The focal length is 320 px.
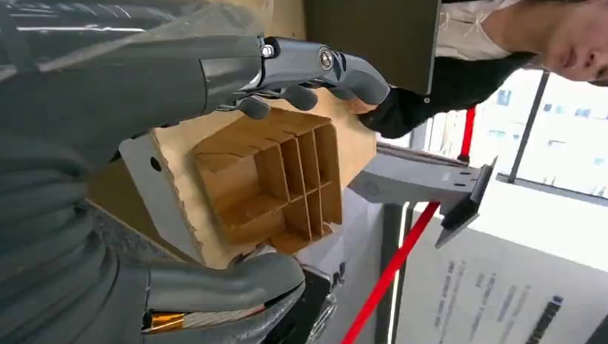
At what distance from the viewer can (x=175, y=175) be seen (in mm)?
388

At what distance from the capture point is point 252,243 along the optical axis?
52.1cm

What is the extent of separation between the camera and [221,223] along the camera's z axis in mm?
462

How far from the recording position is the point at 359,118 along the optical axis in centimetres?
73.4

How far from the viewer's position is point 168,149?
0.38 metres

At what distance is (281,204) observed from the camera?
0.44m

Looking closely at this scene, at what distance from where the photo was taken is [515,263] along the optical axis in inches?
99.56

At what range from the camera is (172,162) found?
381mm
